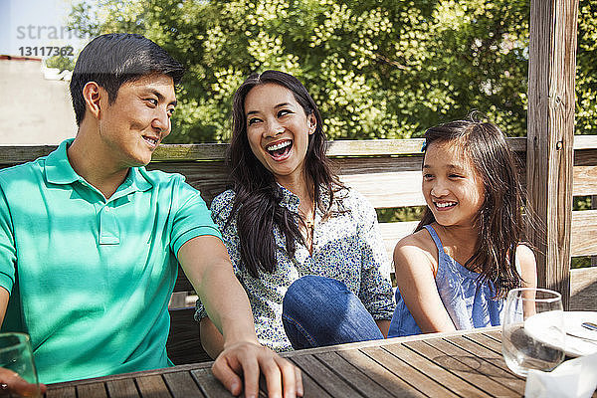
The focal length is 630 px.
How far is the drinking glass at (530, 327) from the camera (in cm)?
96.8
